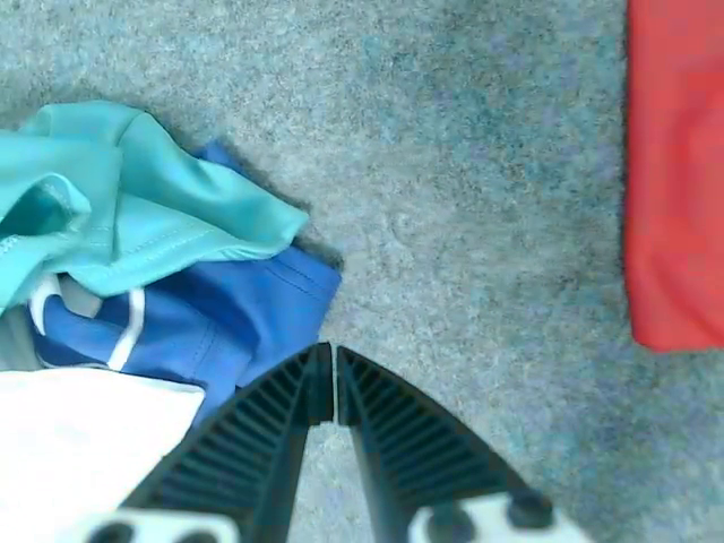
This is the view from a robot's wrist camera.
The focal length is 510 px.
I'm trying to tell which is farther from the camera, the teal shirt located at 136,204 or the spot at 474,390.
The spot at 474,390.
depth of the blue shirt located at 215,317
About 23.1 cm.
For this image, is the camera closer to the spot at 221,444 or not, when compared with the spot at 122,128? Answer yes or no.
Yes.
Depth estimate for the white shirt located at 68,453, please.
About 21.5 cm.
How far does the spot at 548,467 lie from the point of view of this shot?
About 25.7 cm.
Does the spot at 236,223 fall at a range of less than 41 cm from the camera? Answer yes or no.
Yes.
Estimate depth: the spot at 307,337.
About 23.9 cm.
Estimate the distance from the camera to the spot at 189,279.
About 23.8 cm.
